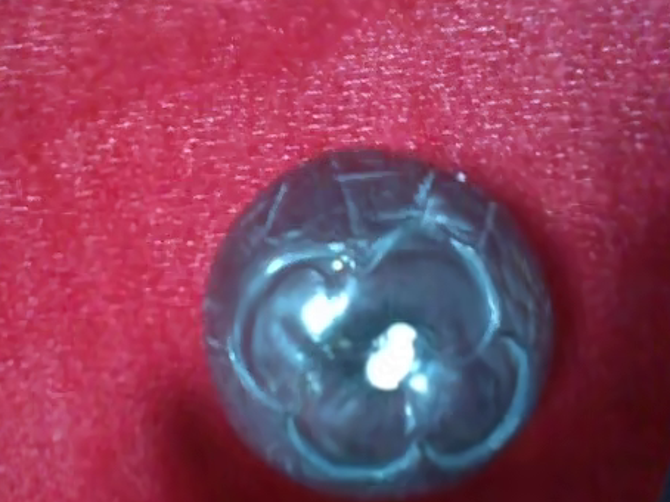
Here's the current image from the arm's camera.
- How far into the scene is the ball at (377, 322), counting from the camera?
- 0.135 m
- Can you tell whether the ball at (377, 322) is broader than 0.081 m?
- nope
